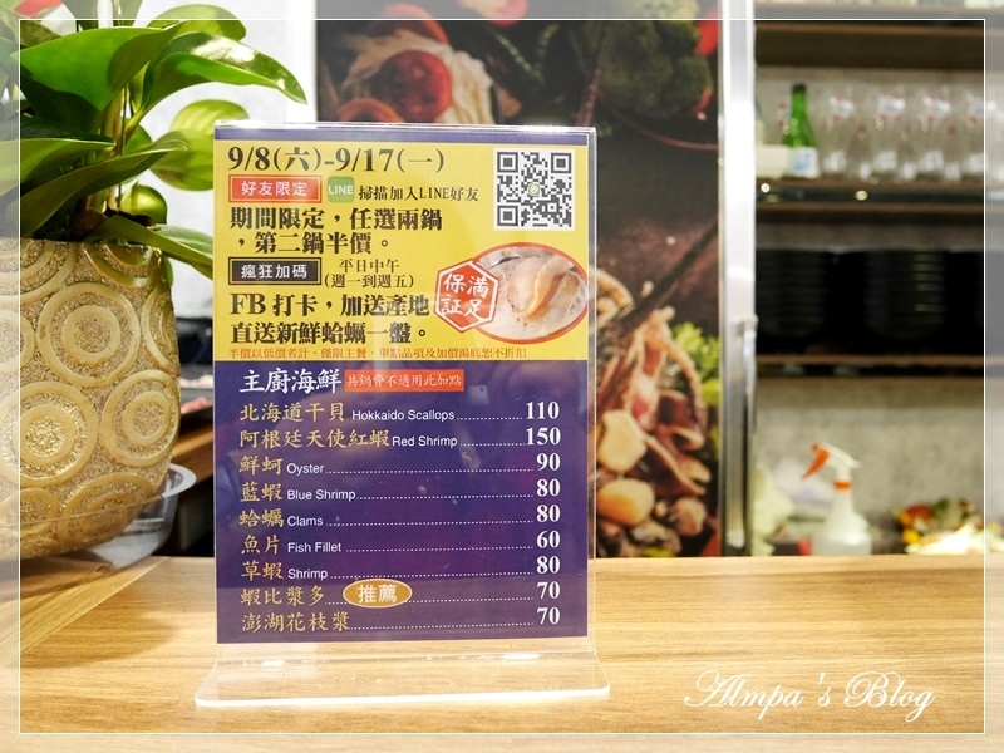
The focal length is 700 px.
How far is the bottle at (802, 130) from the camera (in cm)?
151.5
